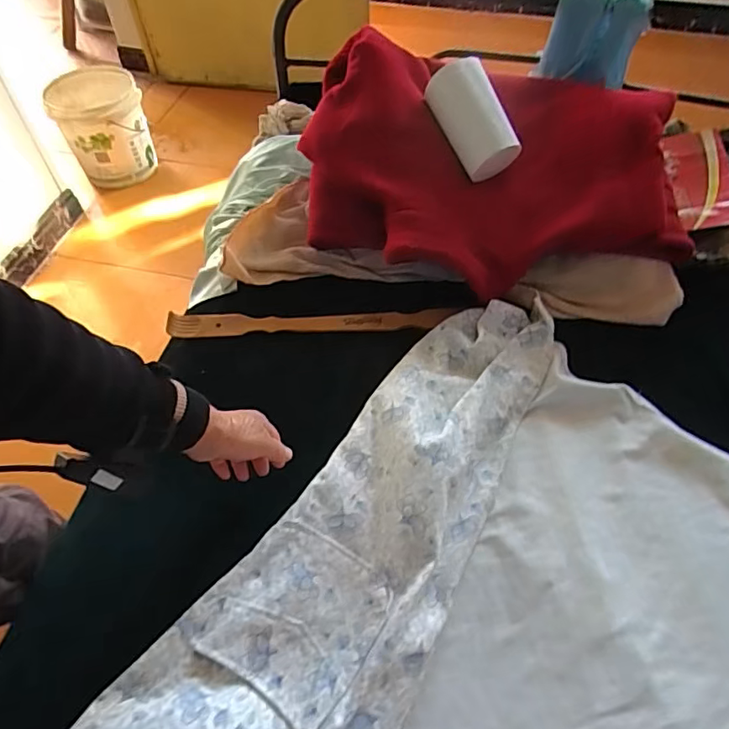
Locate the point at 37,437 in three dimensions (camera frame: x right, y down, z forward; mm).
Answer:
(-227, 51, 368)

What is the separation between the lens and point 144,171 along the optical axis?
1.61 meters

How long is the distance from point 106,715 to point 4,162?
1.36 m

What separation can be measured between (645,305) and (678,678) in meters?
0.46

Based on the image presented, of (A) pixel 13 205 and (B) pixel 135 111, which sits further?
(B) pixel 135 111

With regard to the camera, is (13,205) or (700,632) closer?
(700,632)

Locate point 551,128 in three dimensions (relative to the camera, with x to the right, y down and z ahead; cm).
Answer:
(26.7, -33.6, 75.7)

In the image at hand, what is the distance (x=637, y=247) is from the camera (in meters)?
0.73

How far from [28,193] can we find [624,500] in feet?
5.10

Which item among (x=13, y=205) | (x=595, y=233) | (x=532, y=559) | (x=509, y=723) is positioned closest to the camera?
(x=509, y=723)

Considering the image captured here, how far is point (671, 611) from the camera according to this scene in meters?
0.53

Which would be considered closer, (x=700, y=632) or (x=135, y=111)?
(x=700, y=632)

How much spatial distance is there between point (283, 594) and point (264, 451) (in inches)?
5.86

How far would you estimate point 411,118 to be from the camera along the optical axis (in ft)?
2.49

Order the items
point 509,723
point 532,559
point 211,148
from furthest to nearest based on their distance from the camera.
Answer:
point 211,148
point 532,559
point 509,723

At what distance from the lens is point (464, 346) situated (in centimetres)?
70.3

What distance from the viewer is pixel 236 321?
74.4cm

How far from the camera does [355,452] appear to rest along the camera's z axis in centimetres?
62.1

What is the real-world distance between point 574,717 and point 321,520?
0.988ft

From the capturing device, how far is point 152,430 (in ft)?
1.38

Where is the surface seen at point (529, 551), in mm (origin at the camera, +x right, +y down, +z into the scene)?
(177, 200, 568)

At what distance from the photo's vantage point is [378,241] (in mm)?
770

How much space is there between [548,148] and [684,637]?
2.038 ft
